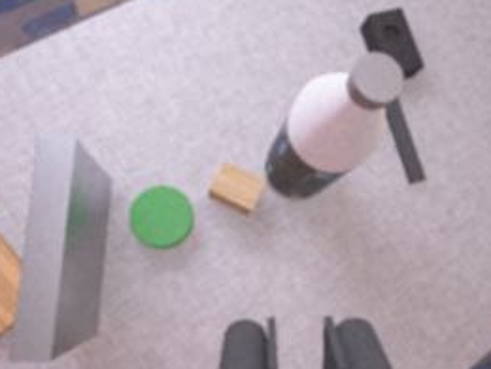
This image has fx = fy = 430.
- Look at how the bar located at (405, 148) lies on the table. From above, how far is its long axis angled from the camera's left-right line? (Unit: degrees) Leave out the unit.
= 74
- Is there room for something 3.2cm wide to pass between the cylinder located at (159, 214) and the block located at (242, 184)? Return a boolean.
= False
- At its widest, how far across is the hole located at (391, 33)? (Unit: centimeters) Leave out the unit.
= 2.1
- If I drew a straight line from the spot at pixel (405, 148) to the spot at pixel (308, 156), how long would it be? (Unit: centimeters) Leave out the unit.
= 20.7
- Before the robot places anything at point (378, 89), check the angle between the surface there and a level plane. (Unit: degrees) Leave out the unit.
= 2
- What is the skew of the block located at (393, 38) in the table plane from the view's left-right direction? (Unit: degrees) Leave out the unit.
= 72
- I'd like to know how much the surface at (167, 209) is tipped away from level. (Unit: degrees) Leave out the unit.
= 0
